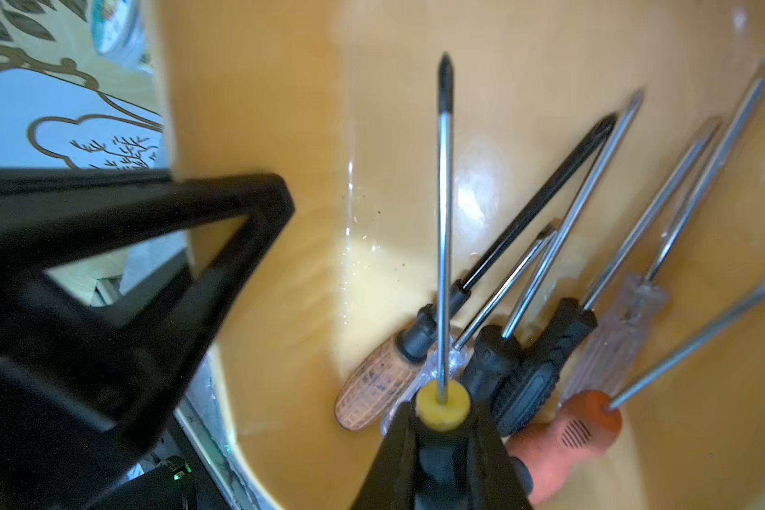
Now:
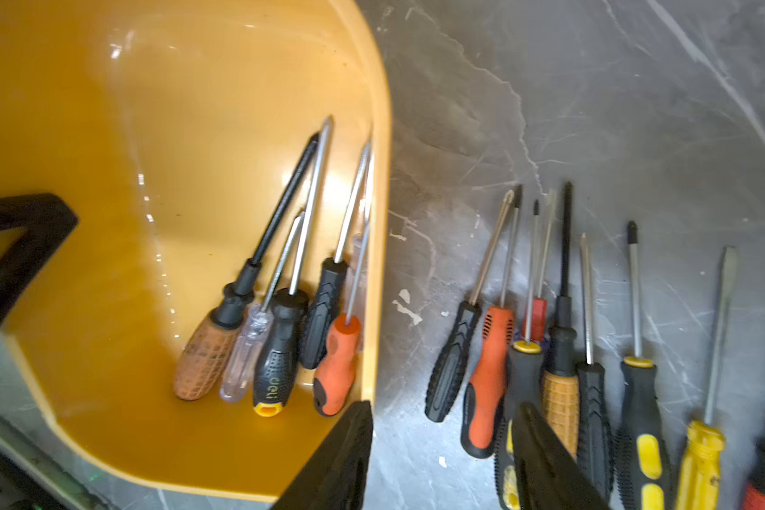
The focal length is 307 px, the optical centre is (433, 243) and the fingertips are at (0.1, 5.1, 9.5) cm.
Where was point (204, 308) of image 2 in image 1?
[382, 326]
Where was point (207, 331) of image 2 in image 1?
[392, 361]
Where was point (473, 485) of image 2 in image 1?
out of view
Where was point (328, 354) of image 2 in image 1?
[550, 437]
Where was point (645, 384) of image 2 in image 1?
out of view
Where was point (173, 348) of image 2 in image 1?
[339, 363]
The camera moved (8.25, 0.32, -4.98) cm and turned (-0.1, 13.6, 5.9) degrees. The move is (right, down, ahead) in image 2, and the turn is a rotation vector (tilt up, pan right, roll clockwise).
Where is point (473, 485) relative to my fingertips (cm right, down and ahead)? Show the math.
In image 1: out of view, so can't triangulate
Depth by eye ≈ 20.5 cm
Right of the camera ≈ 2.6 cm
Down from the camera ≈ 15.1 cm
Offset = (right, down, depth) − fingertips = (2.6, 15.1, 20.5) − (0.1, 5.1, 9.5) = (2.5, 10.0, 11.0) cm
Between the fingers? no
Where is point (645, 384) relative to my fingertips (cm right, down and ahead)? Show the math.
In image 1: out of view, so can't triangulate
Depth by eye ≈ 16.8 cm
Right of the camera ≈ 11.6 cm
Down from the camera ≈ 7.2 cm
Offset = (right, down, depth) − fingertips = (11.6, 7.2, 16.8) − (0.1, 5.1, 9.5) = (11.5, 2.1, 7.3) cm
Between the fingers? no
